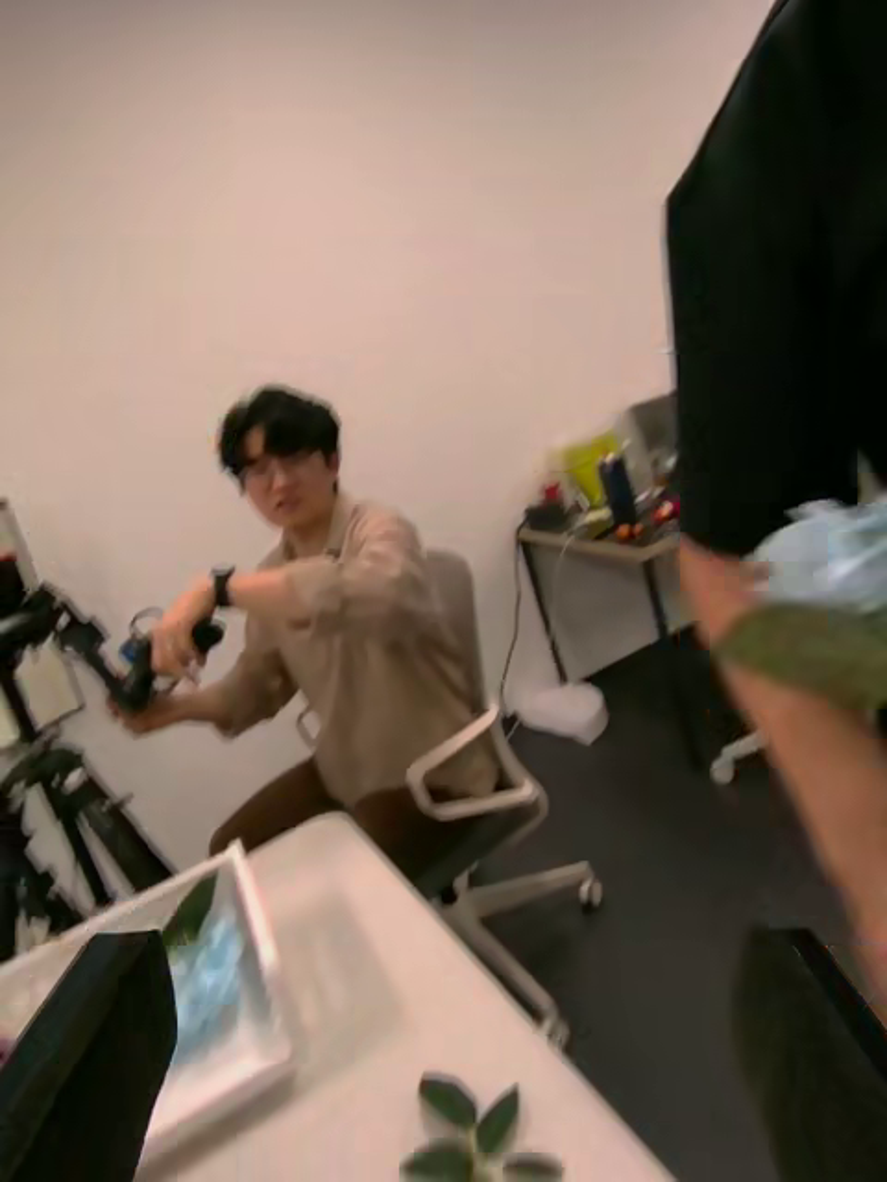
Operator: width check, the broad leaf at (448, 1097) vs 0.5 inches: is it wider
Yes or no?
Robot: yes
